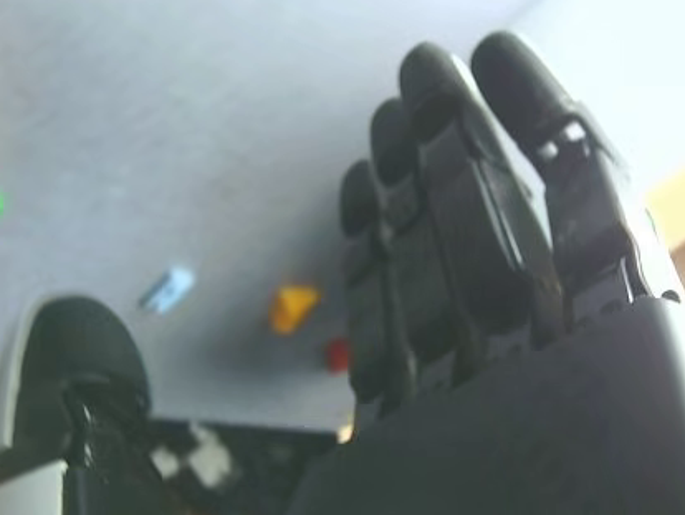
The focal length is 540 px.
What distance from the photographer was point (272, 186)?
35.1 cm

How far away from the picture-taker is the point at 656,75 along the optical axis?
254 mm

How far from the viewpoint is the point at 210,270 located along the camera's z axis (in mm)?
390

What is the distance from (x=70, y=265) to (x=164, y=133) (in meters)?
0.11

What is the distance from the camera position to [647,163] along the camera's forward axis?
0.24 meters

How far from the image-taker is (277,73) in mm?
295

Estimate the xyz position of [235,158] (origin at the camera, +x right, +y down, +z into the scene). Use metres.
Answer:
(-0.060, -0.056, 0.326)

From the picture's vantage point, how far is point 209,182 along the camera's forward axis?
13.12 inches

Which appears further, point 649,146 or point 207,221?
point 207,221

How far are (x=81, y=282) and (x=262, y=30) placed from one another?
0.626 feet

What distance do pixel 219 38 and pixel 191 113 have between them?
42mm

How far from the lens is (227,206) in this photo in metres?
0.35

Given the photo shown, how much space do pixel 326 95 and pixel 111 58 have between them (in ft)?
0.35

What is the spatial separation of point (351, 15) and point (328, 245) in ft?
0.57

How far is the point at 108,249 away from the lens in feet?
1.13

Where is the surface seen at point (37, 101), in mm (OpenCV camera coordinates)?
(-135, -69, 266)

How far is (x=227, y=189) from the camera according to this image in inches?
13.44

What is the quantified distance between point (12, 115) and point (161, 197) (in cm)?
8.2

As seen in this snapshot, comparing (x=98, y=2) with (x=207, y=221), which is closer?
(x=98, y=2)

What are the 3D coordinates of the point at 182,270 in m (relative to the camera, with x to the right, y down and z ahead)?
(-0.105, 0.010, 0.380)
